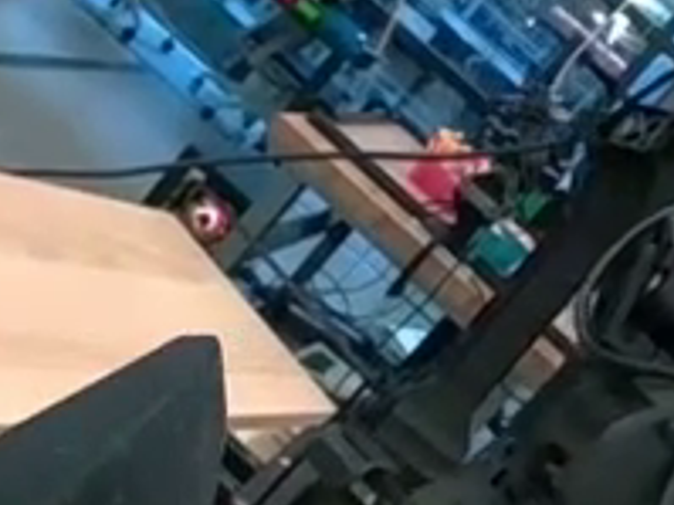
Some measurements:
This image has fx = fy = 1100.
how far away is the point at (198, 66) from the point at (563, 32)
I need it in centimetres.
117.2 cm.
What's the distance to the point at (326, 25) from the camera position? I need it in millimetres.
3465 mm.
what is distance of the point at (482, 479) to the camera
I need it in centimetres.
53.1 cm.
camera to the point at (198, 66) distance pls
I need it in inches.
139.0 in.
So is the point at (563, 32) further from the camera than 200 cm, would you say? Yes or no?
Yes.
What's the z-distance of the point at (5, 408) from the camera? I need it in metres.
0.486 m.
